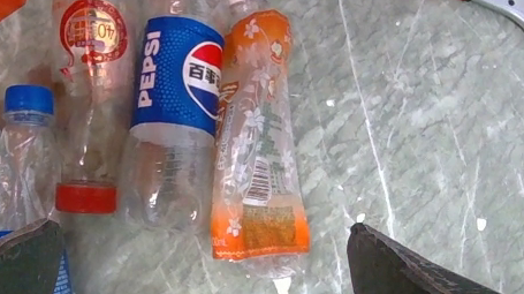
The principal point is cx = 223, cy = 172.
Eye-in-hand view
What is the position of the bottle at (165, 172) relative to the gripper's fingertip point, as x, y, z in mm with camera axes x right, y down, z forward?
-31, -18, 166
